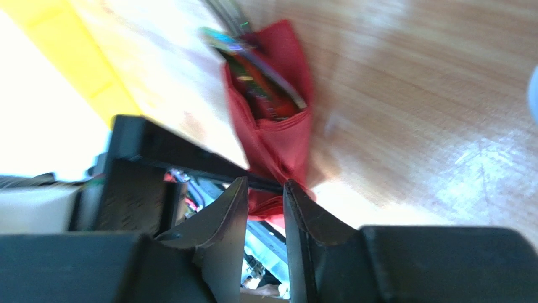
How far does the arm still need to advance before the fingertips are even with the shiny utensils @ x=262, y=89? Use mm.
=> around 17 mm
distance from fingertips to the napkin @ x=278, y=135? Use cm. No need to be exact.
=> around 3 cm
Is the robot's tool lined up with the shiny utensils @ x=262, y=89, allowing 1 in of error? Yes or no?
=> no
